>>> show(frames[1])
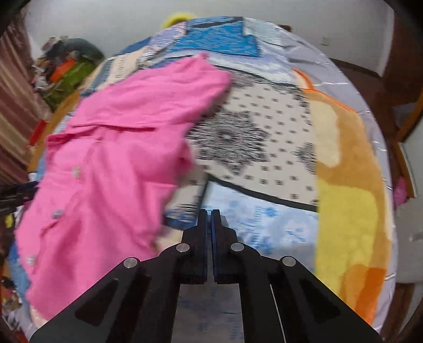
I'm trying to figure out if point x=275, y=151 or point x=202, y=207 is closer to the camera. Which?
point x=202, y=207
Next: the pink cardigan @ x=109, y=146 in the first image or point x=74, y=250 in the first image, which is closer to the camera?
point x=74, y=250 in the first image
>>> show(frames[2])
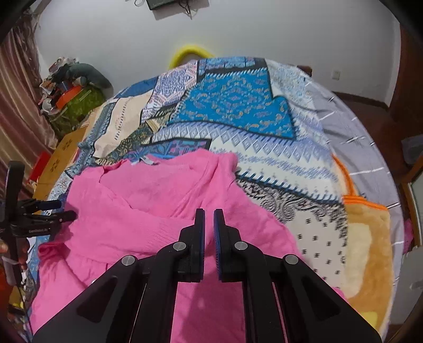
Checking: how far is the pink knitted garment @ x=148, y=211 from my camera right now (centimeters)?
approx. 17.7 cm
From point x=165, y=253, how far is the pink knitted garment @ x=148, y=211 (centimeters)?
approx. 11.7 cm
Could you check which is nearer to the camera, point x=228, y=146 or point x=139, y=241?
point x=139, y=241
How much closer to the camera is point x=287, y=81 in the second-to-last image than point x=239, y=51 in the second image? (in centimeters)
73.4 cm
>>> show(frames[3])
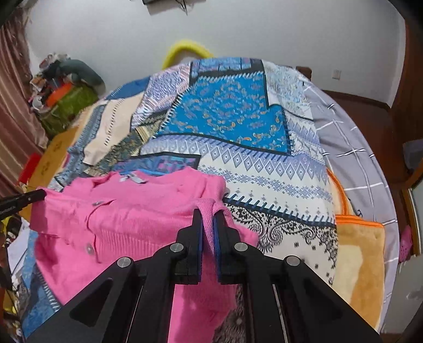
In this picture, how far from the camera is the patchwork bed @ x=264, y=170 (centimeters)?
approx. 24.8 cm
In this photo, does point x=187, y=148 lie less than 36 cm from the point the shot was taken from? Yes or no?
yes
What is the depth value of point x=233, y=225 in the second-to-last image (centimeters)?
approx. 15.2 cm
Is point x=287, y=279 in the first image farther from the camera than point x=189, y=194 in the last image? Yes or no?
no
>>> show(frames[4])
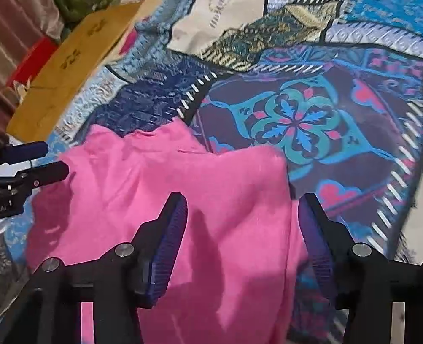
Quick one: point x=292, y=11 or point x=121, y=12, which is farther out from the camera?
point x=121, y=12
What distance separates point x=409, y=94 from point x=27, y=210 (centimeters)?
approx. 50.8 cm
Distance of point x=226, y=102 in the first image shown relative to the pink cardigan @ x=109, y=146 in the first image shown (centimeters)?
approx. 16.6 cm
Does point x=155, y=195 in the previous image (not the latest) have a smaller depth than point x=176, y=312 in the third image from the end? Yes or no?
no
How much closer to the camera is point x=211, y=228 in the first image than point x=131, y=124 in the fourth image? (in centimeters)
17.9 cm
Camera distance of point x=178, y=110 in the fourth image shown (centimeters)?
approx. 25.3 cm
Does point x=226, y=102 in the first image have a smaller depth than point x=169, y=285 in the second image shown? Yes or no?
no
